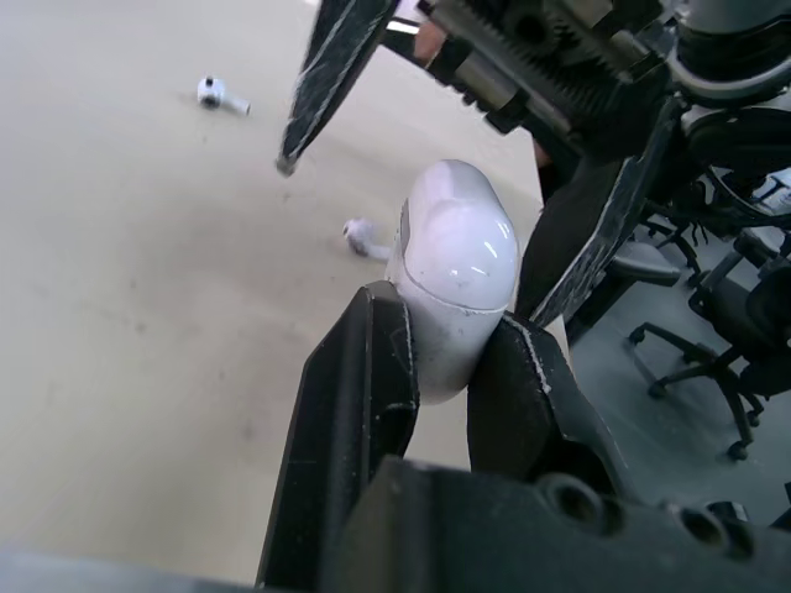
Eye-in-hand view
How wide is the case at (456, 266), so I know how far to open the claw?
=> 2.1 centimeters
